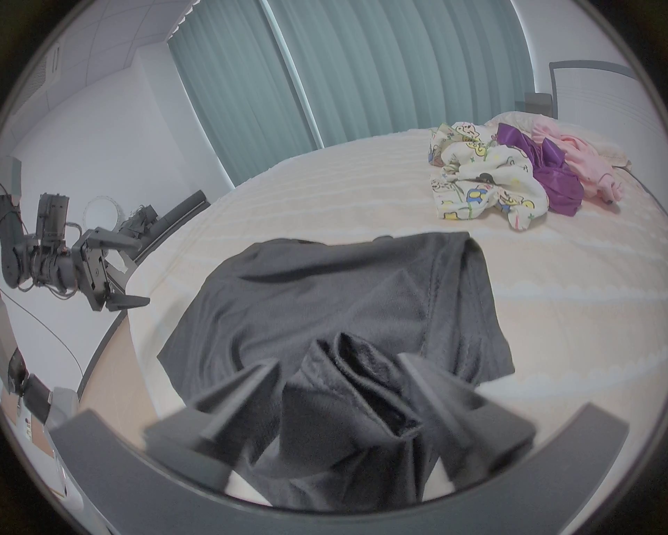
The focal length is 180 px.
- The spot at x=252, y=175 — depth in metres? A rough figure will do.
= 2.0
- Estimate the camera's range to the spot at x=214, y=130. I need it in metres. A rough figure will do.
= 1.6
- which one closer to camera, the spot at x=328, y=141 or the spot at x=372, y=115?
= spot at x=372, y=115
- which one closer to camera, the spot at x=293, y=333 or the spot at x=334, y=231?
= spot at x=293, y=333
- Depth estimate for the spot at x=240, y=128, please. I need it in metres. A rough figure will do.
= 1.5
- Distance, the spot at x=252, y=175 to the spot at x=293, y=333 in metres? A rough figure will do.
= 2.4
